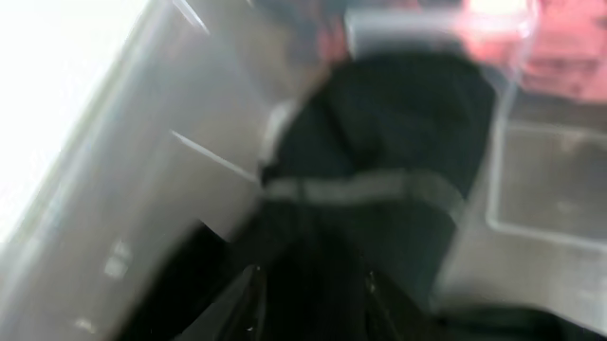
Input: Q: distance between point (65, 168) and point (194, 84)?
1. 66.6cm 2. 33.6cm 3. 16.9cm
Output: 3
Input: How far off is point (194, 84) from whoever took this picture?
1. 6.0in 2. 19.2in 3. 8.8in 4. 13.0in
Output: 4
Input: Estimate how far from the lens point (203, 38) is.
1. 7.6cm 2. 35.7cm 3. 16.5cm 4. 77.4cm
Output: 2
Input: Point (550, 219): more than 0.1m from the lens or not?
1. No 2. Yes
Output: 2
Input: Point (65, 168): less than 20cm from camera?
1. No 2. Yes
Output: 1
